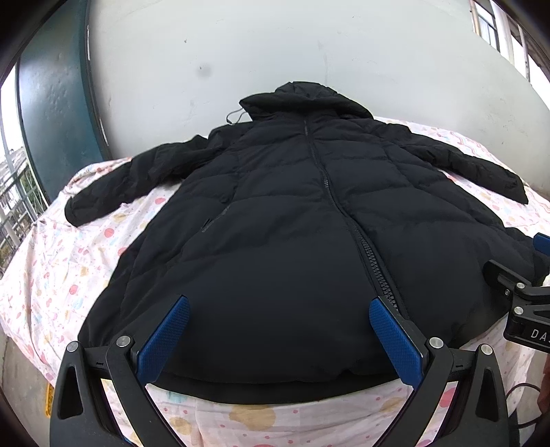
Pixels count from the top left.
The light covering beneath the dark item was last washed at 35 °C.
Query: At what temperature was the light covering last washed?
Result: 35 °C
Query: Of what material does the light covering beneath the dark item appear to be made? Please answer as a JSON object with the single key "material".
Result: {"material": "fabric"}
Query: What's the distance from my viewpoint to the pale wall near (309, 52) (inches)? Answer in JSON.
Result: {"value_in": 20.2}
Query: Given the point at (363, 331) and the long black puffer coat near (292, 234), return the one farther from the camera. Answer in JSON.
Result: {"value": "long black puffer coat near (292, 234)"}
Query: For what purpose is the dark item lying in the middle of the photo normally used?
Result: Keeping the wearer warm
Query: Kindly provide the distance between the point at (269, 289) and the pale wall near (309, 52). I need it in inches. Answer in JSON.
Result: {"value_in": 29.9}
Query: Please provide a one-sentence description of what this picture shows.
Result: A long black puffer coat with its sleeves spread out lies on a light, colourfully patterned sheet in front of a pale wall, with black, blue-tipped gripper fingers in the foreground.
